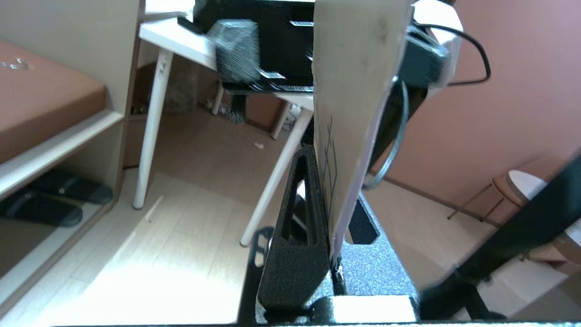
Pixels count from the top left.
What's the 3D distance pixel <87, 304> to the white-legged bench at <181, 41>? A rough figure will do. 3 ft
Does the wooden floor at <181, 227> or the white-legged bench at <181, 41> sit farther from the camera? the wooden floor
Is the camera more than 2.1 ft away from pixel <132, 185>? Reply YES or NO. YES
Between pixel <410, 183> and pixel <87, 304>, what's closest to the camera? pixel <87, 304>
Range to pixel <188, 284>? A rough figure will do. 4 ft
